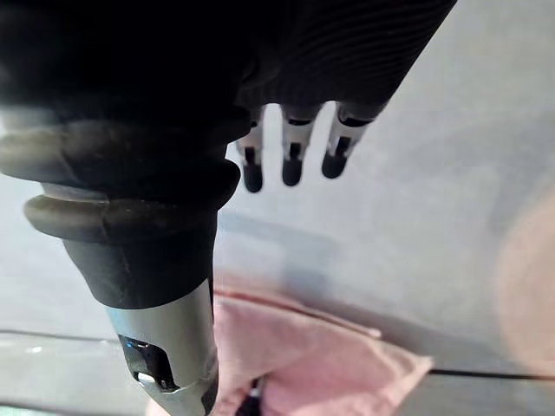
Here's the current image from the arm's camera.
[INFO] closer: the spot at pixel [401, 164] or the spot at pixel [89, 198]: spot at pixel [89, 198]
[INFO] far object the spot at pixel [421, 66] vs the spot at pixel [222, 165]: spot at pixel [421, 66]
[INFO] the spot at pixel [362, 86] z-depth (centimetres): 9.1
